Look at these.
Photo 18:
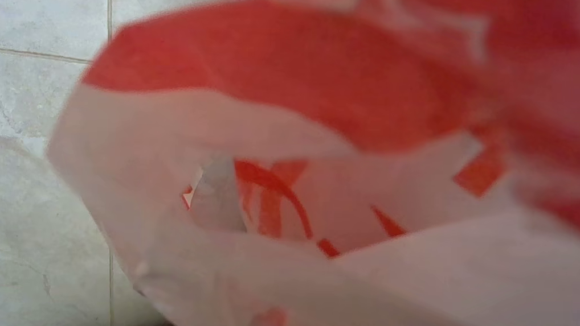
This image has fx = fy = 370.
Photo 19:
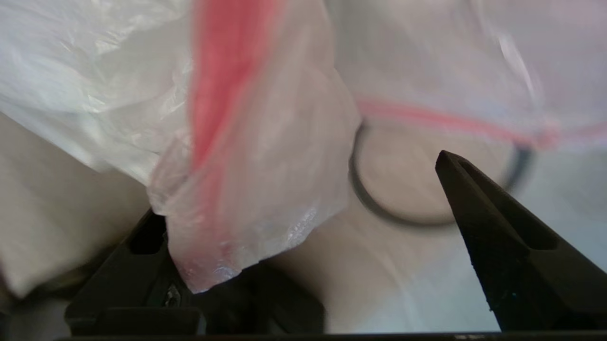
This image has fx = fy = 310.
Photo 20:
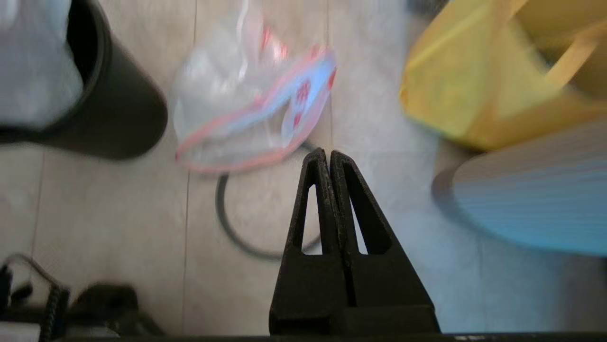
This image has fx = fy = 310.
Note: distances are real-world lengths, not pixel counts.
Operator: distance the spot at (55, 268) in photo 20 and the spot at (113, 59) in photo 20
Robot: 0.455 metres.
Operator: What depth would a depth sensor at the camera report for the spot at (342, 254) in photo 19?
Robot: 0.566 metres.
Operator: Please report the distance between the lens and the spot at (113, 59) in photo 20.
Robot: 0.413 metres.
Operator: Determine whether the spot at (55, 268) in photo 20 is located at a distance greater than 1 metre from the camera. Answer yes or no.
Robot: No.
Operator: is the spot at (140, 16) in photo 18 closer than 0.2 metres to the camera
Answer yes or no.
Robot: No.
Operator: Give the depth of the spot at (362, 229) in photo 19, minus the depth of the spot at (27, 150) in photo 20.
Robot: -0.096 metres.
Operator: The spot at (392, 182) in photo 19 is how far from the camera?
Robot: 0.480 metres.
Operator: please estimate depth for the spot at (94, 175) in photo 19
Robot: 0.549 metres.
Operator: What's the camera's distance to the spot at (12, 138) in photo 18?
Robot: 0.308 metres.
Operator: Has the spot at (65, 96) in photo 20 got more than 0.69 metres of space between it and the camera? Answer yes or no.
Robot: No.
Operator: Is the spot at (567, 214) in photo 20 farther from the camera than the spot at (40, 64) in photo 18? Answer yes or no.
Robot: Yes.
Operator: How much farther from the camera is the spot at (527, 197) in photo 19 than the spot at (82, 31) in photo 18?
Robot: 0.179 metres.
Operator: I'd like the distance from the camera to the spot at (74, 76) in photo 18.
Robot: 0.293 metres.
